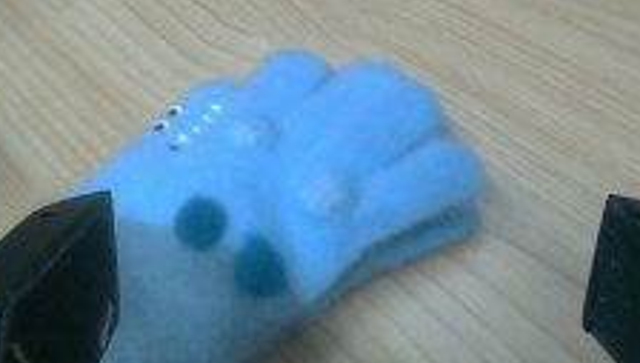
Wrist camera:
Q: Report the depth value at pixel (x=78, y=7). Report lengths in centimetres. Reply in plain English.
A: The distance from the camera to pixel (x=78, y=7) is 23.3 centimetres.
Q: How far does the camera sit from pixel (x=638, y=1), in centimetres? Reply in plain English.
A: The depth of pixel (x=638, y=1) is 19.9 centimetres.
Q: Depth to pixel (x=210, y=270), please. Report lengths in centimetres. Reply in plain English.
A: Pixel (x=210, y=270) has a depth from the camera of 14.2 centimetres.
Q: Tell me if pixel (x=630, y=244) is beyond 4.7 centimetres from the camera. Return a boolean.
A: true
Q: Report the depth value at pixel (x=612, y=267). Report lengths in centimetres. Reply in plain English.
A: The z-distance from the camera to pixel (x=612, y=267) is 9.0 centimetres.
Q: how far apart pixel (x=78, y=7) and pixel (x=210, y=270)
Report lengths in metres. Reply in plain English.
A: Taking depth into account, pixel (x=78, y=7) and pixel (x=210, y=270) are 0.142 metres apart.
